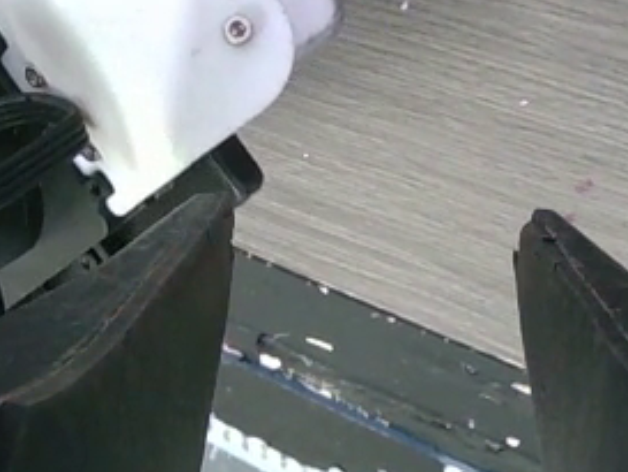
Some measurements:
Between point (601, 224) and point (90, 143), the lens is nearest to point (90, 143).
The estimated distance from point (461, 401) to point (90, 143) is 217 mm.
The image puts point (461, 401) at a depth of 364 mm.
